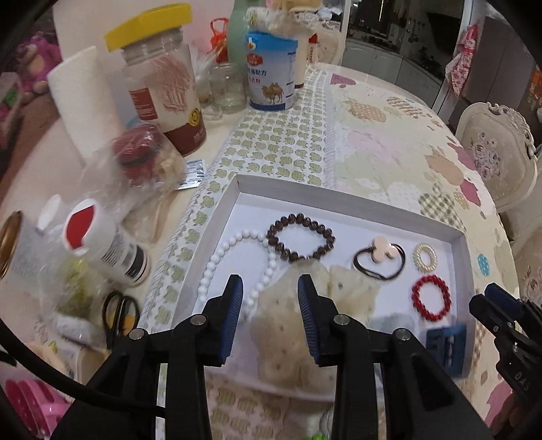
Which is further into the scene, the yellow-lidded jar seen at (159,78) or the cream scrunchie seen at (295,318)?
the yellow-lidded jar
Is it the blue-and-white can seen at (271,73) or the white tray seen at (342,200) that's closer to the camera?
the white tray
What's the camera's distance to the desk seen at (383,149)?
13.1 in
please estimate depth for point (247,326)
7.4 in
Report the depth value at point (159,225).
9.7 in
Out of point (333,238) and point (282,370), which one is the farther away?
point (333,238)
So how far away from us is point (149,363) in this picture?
2.2 in
